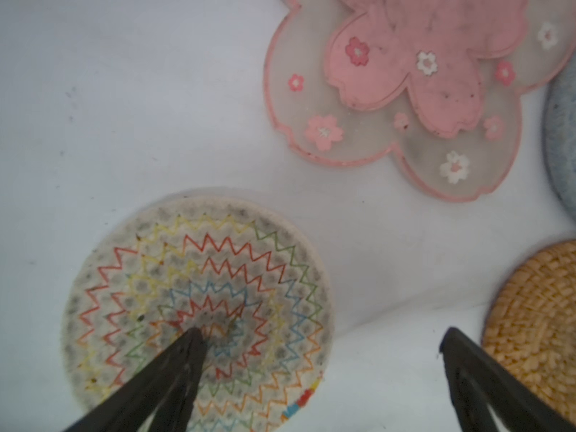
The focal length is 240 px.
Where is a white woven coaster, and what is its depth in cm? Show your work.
Position in the image: (216, 268)
Endpoints: (73, 284), (330, 343)
Apparent size = √((330 − 73)² + (343 − 284)²) = 264 px
Real size ≈ 10.5 cm
Distance = focal length × real size / apparent size = 240 × 10.5 / 264 = 9.5 cm
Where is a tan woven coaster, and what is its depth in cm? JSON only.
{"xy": [572, 322], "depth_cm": 12.6}
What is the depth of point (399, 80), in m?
0.106
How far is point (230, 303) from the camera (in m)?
0.100
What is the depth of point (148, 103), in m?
0.094
